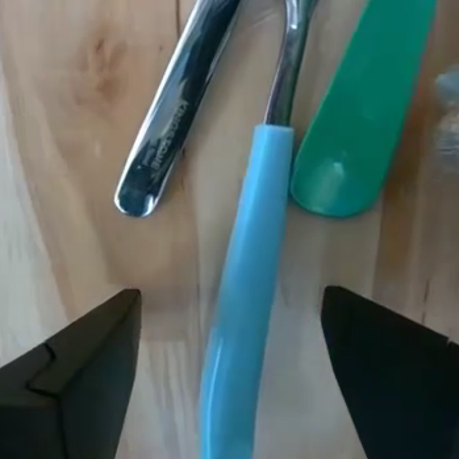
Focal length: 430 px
the light blue handle at <250, 270> alignment move from the tool axis (cm; count right and down as positive)	[+0.3, -1.4]
